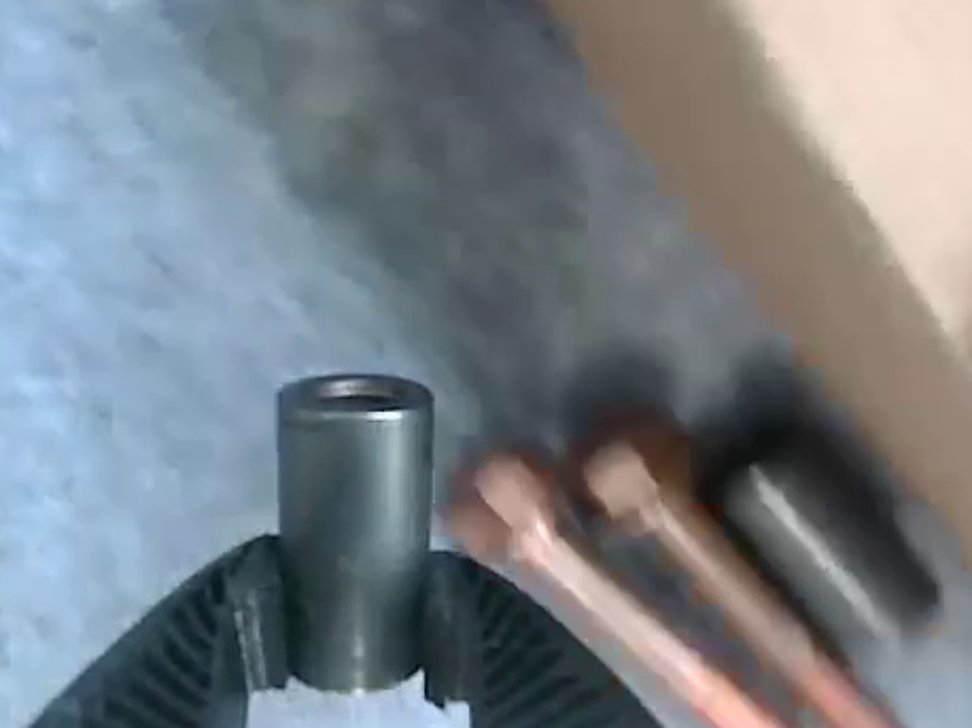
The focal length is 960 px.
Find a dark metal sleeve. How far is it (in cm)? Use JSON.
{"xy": [355, 434], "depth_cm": 10.8}
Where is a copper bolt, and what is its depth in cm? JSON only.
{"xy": [633, 474], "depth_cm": 13.6}
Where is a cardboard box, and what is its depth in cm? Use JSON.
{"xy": [873, 88], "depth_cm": 14.0}
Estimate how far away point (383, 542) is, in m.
0.112
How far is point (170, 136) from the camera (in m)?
0.138
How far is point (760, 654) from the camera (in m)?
0.147
